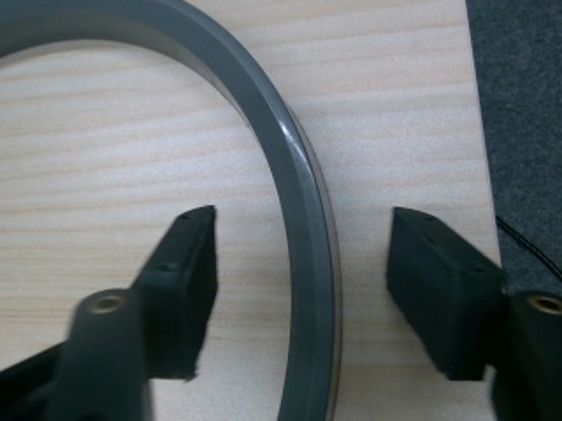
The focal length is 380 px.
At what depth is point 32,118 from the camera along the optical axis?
159mm

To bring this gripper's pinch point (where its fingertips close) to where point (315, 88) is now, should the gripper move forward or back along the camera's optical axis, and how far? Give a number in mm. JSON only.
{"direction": "forward", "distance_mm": 22}

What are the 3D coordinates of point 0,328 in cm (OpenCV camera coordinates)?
(-10.3, 4.4, 13.6)

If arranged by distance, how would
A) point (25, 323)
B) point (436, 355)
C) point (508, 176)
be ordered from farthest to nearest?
point (508, 176)
point (25, 323)
point (436, 355)

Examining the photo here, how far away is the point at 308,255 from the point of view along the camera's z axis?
8.6cm

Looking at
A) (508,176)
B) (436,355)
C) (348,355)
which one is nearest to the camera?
(436,355)

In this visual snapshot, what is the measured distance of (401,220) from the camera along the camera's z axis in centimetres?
8.8

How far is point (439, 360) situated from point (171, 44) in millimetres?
131

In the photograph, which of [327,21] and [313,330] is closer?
[313,330]

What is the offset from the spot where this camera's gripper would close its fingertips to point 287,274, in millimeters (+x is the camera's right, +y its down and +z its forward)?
(-4, 14, 7)

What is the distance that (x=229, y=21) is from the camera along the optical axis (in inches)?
5.91

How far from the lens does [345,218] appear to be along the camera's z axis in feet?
0.40

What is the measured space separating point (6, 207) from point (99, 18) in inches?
3.35

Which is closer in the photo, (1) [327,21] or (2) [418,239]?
(2) [418,239]

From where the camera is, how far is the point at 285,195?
0.09 meters

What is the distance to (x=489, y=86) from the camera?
2.551 feet

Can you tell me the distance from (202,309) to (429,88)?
0.327 ft

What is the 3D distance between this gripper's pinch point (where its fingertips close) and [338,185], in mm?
22

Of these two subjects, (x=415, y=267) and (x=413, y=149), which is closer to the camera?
(x=415, y=267)

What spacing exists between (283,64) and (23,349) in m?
0.14

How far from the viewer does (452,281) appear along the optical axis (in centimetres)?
6.9

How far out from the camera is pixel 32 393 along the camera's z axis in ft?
0.20

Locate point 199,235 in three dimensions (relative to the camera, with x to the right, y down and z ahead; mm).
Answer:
(-18, 5, 82)

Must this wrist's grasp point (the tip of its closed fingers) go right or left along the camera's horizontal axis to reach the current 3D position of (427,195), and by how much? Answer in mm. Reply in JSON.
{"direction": "right", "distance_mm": 39}

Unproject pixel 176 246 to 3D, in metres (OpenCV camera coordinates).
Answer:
(-0.021, 0.007, 0.077)

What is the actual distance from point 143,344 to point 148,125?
4.25 inches

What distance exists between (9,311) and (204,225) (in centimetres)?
10.3
